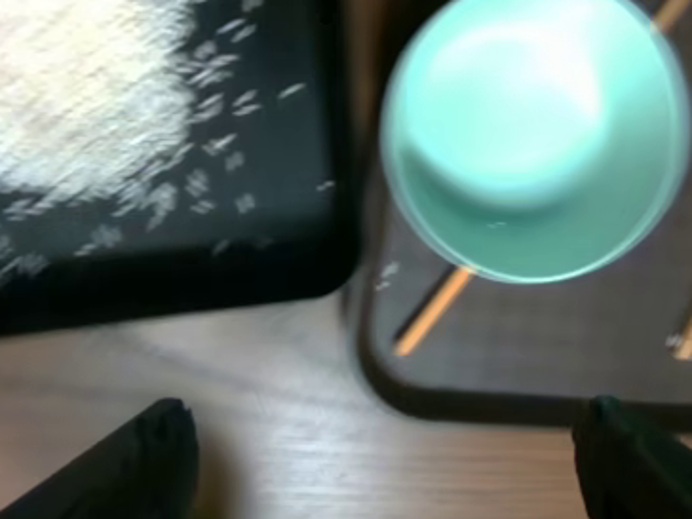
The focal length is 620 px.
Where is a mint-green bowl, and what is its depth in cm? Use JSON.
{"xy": [538, 128], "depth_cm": 28.6}
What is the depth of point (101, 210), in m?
0.264
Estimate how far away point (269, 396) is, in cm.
29.9
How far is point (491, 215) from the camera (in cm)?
28.7
